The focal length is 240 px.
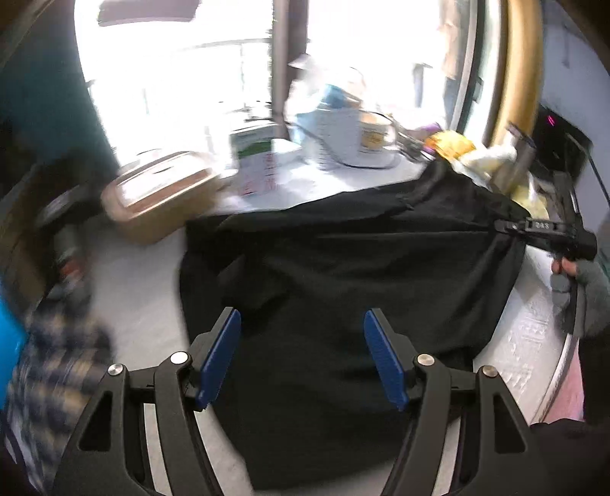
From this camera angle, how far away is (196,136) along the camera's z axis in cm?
32.7

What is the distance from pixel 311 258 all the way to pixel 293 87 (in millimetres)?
340

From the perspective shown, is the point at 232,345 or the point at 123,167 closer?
the point at 232,345

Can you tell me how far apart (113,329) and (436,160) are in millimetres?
548

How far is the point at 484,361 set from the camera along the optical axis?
0.147 m

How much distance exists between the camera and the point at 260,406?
0.137 meters

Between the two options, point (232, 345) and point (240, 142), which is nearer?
point (232, 345)

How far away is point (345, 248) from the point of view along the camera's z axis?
23.8 cm

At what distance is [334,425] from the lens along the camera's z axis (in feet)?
0.424

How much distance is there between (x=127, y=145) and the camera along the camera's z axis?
280mm

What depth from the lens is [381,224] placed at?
262 mm

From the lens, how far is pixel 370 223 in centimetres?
26.1

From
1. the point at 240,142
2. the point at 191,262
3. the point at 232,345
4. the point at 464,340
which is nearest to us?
the point at 232,345

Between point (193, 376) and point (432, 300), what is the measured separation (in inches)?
8.14

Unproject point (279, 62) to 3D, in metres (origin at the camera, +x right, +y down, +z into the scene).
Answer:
(-0.045, -0.382, 0.360)

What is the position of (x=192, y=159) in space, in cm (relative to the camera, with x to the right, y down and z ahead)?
(-14.7, -12.5, 27.6)

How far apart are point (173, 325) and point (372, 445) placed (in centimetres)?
18.7
